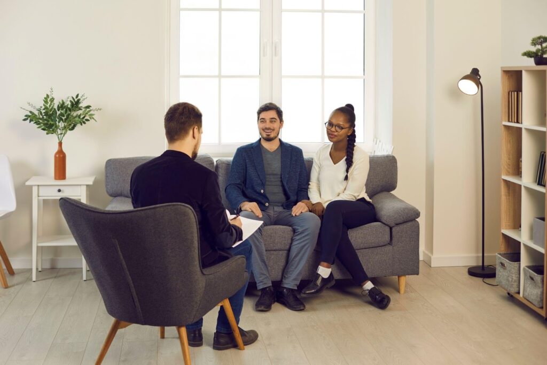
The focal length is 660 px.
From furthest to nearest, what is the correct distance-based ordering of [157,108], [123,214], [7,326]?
[157,108] → [7,326] → [123,214]

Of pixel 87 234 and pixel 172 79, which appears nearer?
pixel 87 234

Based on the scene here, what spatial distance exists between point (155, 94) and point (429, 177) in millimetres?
2181

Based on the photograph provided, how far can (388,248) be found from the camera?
4258 millimetres

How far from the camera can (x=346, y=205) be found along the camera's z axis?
4.24 meters

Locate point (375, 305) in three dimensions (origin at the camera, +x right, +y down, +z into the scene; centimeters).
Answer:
(63, 76, 405)

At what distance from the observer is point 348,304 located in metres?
4.09

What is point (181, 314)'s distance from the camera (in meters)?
2.74

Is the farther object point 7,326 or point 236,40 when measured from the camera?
point 236,40

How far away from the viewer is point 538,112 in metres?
3.92

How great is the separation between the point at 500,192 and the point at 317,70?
1710 millimetres

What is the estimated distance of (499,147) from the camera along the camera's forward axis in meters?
5.00

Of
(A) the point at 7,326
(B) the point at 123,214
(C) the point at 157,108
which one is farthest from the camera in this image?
(C) the point at 157,108

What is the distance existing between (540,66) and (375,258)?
1526 mm

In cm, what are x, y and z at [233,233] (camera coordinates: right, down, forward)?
(-18, 23, 300)

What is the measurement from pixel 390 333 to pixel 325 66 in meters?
2.44

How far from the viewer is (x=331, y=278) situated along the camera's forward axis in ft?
13.5

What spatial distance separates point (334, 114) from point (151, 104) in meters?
1.46

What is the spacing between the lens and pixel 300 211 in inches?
168

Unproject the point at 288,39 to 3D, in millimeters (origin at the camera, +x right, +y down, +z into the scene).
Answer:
(117, -1135, 5211)

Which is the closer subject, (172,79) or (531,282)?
(531,282)

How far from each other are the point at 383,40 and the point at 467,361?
2859 mm

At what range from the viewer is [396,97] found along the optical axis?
199 inches
